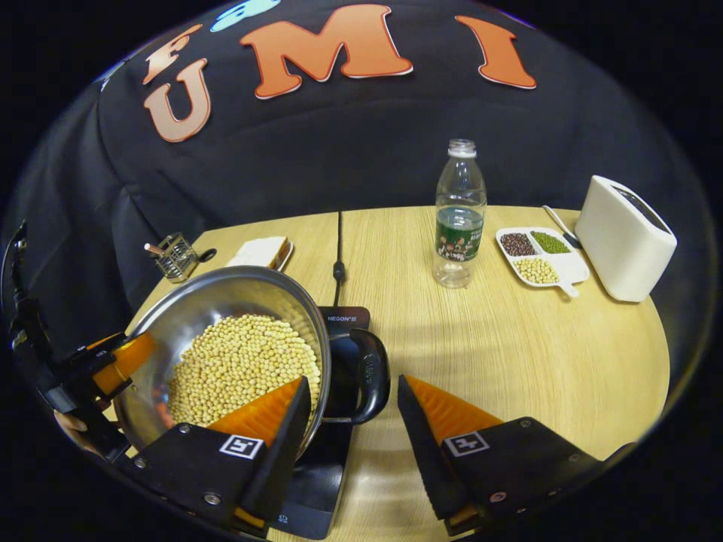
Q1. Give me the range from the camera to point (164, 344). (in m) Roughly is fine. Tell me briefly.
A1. 0.20 m from the camera.

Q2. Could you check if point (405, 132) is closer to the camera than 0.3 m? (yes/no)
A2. no

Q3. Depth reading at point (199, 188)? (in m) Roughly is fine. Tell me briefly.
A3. Roughly 0.57 m.

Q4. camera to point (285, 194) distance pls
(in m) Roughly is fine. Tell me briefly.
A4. The depth is 0.61 m.

